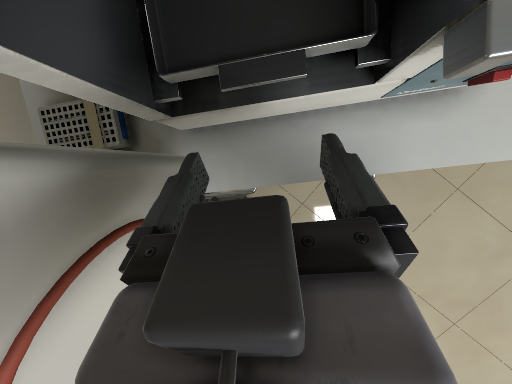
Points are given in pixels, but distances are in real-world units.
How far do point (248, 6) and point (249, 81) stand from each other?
0.073 metres

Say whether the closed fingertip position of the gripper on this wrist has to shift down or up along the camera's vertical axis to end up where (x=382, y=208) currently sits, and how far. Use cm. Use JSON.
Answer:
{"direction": "down", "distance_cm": 3.4}

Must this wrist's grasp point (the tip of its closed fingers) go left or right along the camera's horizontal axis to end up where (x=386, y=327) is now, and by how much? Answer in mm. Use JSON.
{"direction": "right", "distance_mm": 28}

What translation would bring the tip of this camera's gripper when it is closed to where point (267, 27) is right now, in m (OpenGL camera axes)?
(0.007, 0.128, -0.025)

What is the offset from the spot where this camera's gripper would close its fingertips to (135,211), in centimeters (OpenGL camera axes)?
(-10.7, -4.4, -0.8)

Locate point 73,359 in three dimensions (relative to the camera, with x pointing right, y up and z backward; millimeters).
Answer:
(-123, -113, -129)

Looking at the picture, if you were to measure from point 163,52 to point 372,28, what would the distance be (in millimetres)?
195

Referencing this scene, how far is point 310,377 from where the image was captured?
0.043 meters

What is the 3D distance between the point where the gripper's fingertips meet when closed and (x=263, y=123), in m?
0.183

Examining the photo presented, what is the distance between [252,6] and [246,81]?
72 millimetres

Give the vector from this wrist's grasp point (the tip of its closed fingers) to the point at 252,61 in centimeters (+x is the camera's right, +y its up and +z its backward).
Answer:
(-0.7, 9.0, -1.7)

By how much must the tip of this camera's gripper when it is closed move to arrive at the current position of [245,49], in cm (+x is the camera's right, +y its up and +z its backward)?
(-1.4, 11.1, -3.0)

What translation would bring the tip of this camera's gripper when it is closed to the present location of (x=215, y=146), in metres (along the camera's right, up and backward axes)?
(-0.074, 0.052, -0.177)

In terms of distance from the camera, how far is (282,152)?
0.321 metres

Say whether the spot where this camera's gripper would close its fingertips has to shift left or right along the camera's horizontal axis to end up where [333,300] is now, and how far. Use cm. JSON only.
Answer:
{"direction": "right", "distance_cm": 1.8}

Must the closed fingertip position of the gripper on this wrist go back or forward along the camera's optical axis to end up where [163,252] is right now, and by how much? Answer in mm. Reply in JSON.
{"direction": "back", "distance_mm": 81}

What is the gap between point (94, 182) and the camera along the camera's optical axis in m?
0.122

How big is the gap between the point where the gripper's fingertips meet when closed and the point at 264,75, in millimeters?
80

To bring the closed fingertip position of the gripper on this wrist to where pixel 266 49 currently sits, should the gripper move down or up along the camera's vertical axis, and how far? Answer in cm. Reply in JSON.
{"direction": "up", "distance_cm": 10.9}

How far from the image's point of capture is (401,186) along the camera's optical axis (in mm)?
1130
